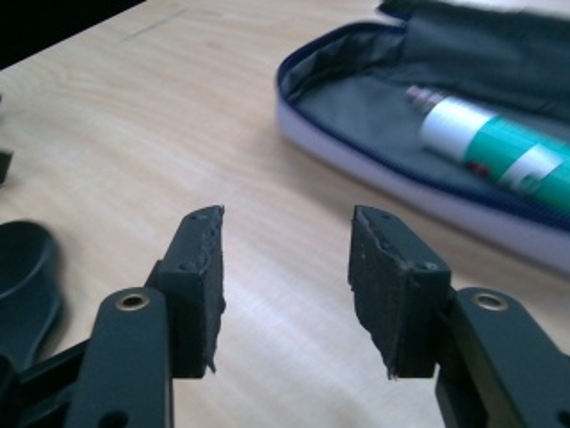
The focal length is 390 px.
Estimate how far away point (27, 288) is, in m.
0.17
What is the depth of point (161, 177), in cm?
23.2
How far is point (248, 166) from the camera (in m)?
0.23
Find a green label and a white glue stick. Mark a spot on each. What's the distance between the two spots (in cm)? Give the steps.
Green label: at (554, 173), depth ≈ 15.6 cm
White glue stick: at (529, 163), depth ≈ 16.2 cm
Offset across the image ≈ 0.8 cm
Depth offset = 16.2 - 15.6 = 0.6 cm
Distance = √(offset across the image² + depth offset²) = √(0.8² + 0.6²) = 1.0 cm
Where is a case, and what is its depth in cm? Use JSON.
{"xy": [540, 66], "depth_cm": 20.2}
